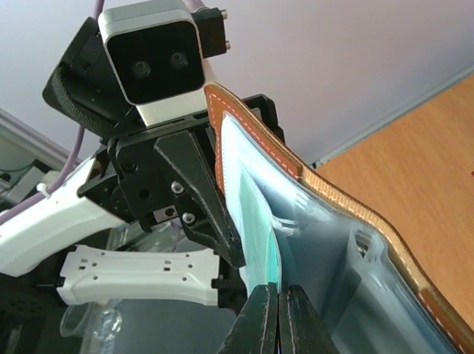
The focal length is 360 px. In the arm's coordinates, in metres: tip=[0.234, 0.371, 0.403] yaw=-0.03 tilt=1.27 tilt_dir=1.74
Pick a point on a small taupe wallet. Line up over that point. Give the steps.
Small taupe wallet: at (393, 327)
Spot straight below the gripper: (278, 303)
Gap right in the image ~ 0.027 m
Gap up in the image ~ -0.010 m
Image right, in the arm's axes = (cos(yaw), sin(yaw)) = (cos(-0.03), sin(-0.03)) = (1.000, -0.030)
Image up, in the arm's axes = (-sin(yaw), cos(yaw)) = (0.030, 1.000)
Move = gap right * image right + gap up * image up = 0.027 * (1.000, -0.030) + (-0.010) * (0.030, 1.000) = (0.027, -0.011) m
Goal = tip + move = (0.234, 0.371) + (0.027, -0.011) = (0.261, 0.360) m
Distance to move = sqrt(0.027**2 + (-0.011)**2) = 0.029 m
Already lined up (within 0.02 m)? 0.029 >= 0.02, so no
